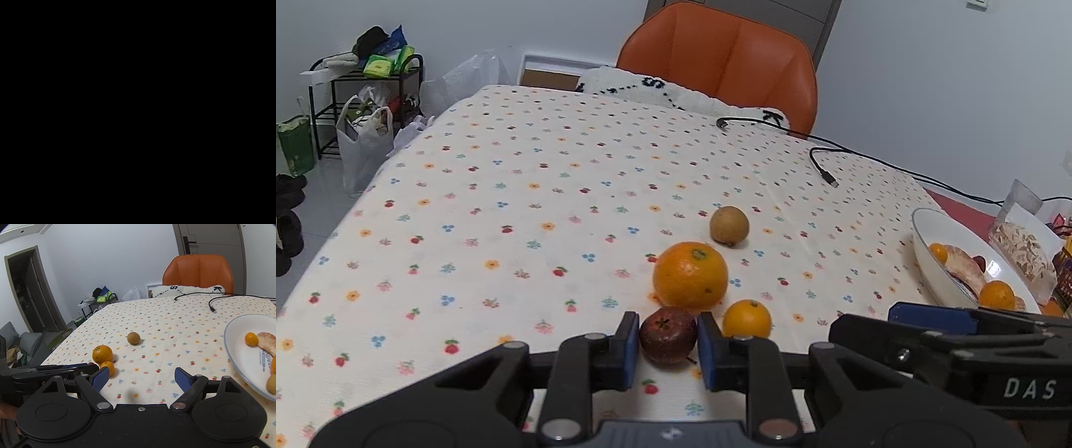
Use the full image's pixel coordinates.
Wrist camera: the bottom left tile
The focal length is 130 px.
In this image, the depth of the point at <55, 312> is roughly 2.2 m.
In camera coordinates, the point at <237, 302> has a depth of 0.3 m.
The camera sees the point at <188, 369> at a depth of 0.2 m.
The z-distance from the camera to the point at <88, 271> is 1.8 m.
The camera depth at the point at <38, 311> is 2.4 m.
